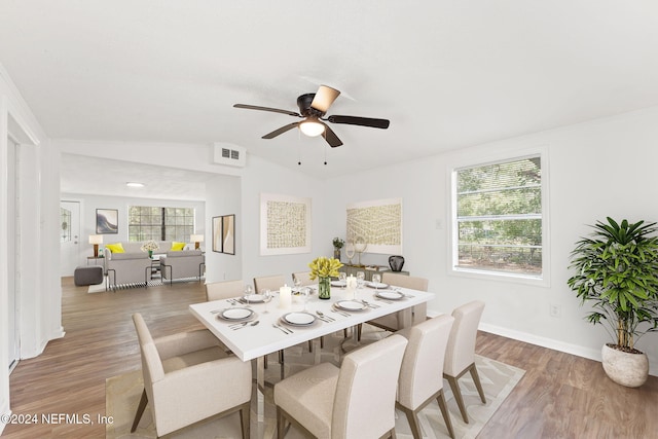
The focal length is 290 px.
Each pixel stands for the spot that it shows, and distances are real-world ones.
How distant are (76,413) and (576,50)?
4.32 metres

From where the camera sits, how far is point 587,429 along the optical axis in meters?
1.89

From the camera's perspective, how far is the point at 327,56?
2.15 m

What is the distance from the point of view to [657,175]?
2.57m

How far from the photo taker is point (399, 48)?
6.66 ft

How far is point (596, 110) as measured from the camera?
2717mm

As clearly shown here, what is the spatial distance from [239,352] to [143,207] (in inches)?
372

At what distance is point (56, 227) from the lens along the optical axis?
3.42 m

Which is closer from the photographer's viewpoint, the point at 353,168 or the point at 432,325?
the point at 432,325

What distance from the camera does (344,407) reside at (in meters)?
1.24

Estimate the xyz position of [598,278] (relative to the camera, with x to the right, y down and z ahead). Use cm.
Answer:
(237, 51, 250)

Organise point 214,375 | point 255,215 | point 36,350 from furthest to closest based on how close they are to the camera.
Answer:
point 255,215
point 36,350
point 214,375

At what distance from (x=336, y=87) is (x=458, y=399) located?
2629mm

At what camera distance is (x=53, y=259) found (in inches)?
134

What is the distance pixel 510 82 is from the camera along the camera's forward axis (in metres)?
2.38

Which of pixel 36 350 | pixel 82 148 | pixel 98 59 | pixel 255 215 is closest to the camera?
pixel 98 59

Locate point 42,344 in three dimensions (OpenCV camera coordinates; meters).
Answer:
(-3.11, 1.36, 3.09)

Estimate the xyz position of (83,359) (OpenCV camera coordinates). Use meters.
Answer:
(-2.46, 1.41, 2.87)

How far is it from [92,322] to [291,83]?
4.22 m

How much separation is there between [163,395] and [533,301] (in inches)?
144

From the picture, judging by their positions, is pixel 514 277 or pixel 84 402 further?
pixel 514 277

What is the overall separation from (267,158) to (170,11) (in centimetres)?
342

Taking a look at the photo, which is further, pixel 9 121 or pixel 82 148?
pixel 82 148
